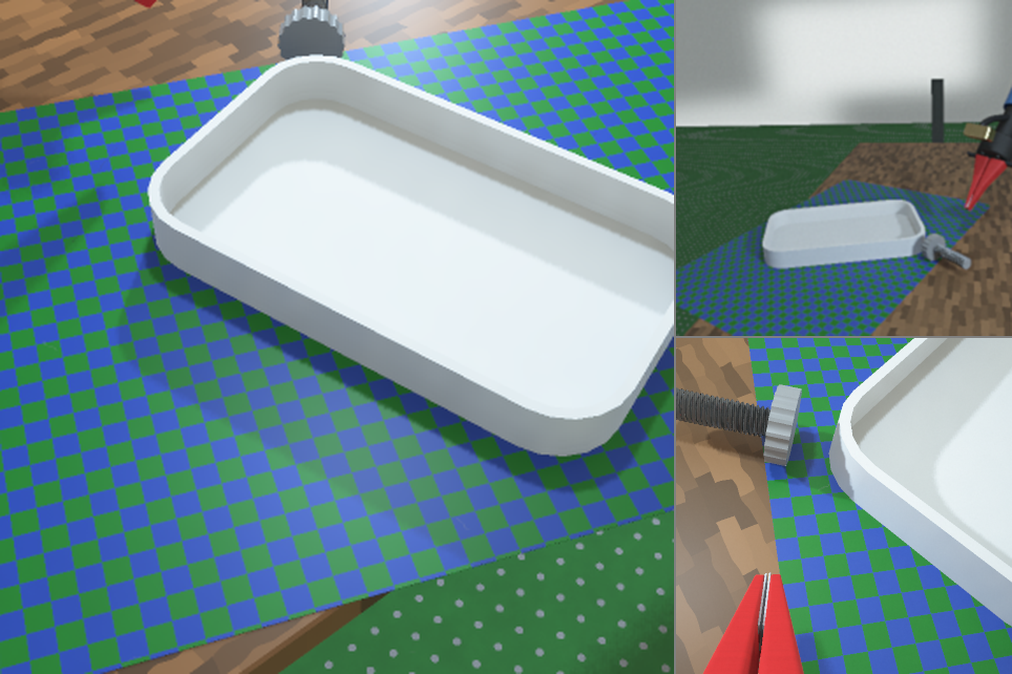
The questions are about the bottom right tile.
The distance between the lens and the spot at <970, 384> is 11.5 inches.
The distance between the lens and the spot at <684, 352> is 9.9 inches.
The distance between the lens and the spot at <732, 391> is 9.7 inches.
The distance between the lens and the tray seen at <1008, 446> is 10.6 inches.
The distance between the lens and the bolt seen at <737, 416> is 7.9 inches.
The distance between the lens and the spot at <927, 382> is 11.2 inches.
